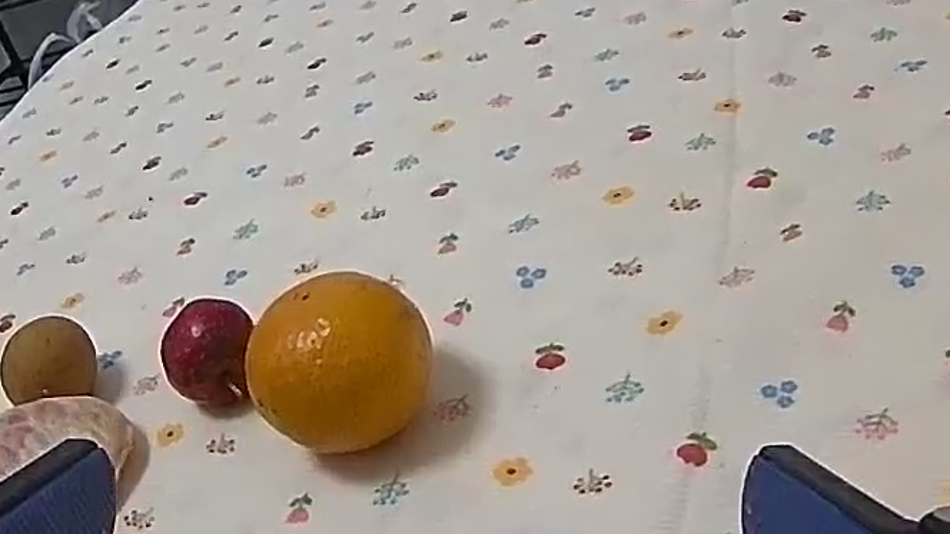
Let's figure out how wide the orange at [336, 360] is.
1) 55 millimetres 2) 38 millimetres 3) 26 millimetres 4) 80 millimetres

2) 38 millimetres

